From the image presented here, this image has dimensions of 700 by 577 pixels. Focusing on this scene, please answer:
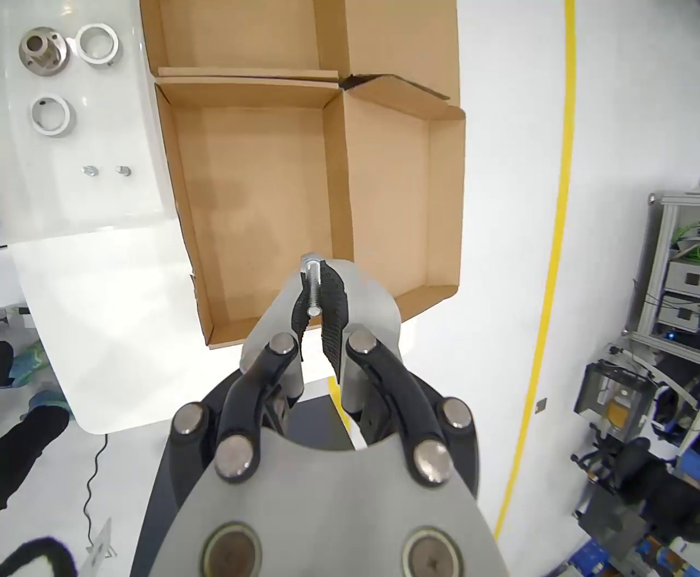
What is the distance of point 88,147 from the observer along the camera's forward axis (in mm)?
312

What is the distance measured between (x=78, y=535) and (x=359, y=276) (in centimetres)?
202.8

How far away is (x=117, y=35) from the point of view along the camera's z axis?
0.29 m

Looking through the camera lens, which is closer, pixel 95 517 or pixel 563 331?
pixel 95 517

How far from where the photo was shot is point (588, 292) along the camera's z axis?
183.7 cm

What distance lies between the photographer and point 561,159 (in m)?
1.47

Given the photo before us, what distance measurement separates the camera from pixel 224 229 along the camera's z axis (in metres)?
0.38

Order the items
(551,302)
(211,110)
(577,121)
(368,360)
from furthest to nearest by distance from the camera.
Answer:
(551,302)
(577,121)
(211,110)
(368,360)

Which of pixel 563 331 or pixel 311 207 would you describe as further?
pixel 563 331

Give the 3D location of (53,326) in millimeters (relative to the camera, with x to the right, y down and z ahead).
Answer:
(-386, 64, 346)

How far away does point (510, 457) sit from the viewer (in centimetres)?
203.1

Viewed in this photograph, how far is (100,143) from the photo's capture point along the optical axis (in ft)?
1.03

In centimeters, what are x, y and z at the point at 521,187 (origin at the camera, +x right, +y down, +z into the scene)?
(105.6, -52.3, 142.0)

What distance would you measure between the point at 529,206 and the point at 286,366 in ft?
6.10

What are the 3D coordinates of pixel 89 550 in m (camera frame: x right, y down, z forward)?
(-1.184, 1.320, 1.121)

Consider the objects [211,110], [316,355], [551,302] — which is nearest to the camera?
[211,110]

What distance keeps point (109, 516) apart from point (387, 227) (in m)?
1.81

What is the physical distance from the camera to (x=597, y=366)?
2.04 m

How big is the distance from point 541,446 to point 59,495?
128.99 inches

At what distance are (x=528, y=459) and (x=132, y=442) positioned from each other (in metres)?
2.89

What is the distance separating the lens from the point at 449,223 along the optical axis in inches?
19.52

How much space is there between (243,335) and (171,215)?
0.19m

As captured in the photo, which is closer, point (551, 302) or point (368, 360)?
point (368, 360)
